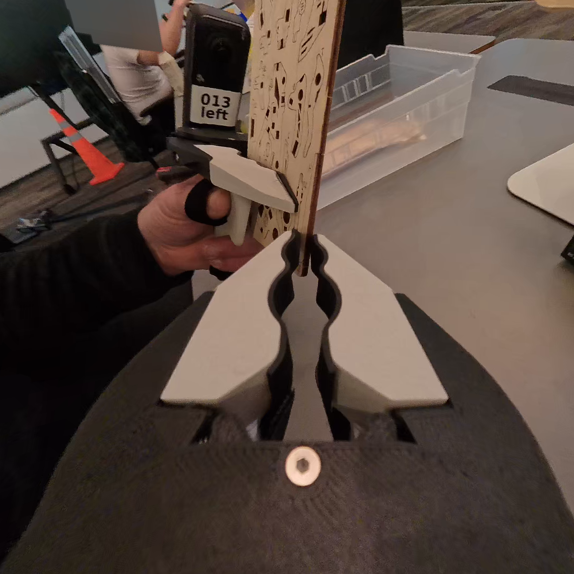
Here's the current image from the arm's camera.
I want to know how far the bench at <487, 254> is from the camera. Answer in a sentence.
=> The estimated depth of the bench at <487, 254> from the camera is 10.8 inches.
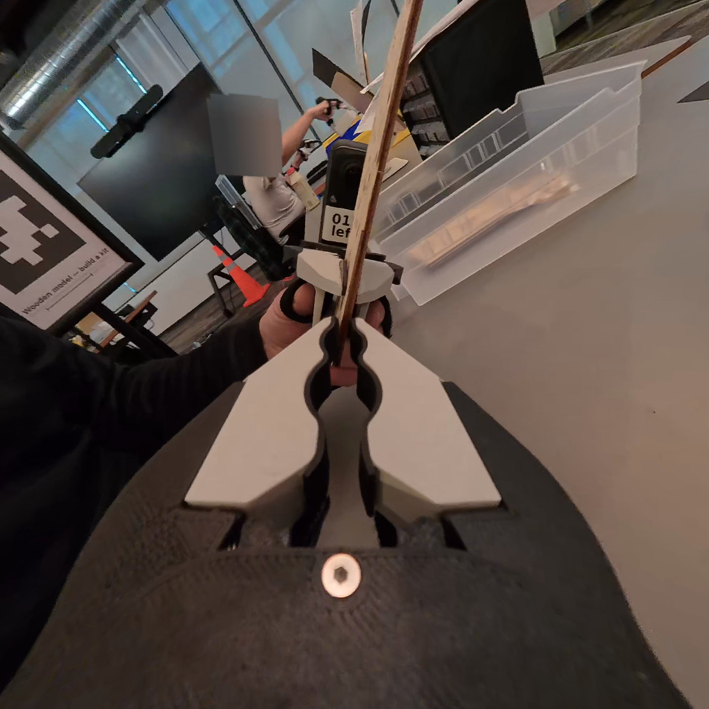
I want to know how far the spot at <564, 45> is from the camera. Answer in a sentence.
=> The estimated depth of the spot at <564, 45> from the camera is 143.6 inches.
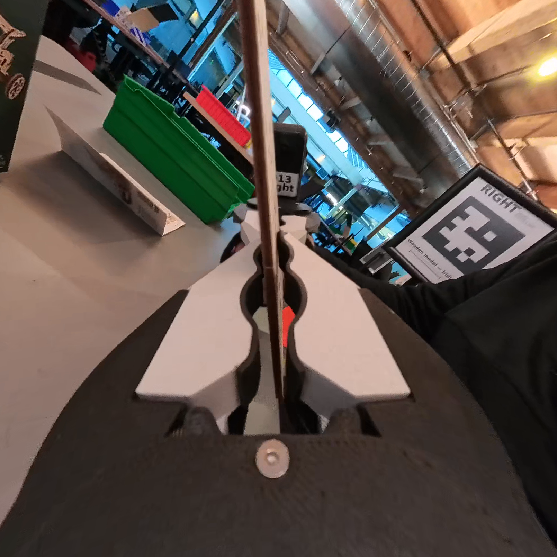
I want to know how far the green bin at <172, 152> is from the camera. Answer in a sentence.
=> The estimated depth of the green bin at <172, 152> from the camera is 20.2 inches.
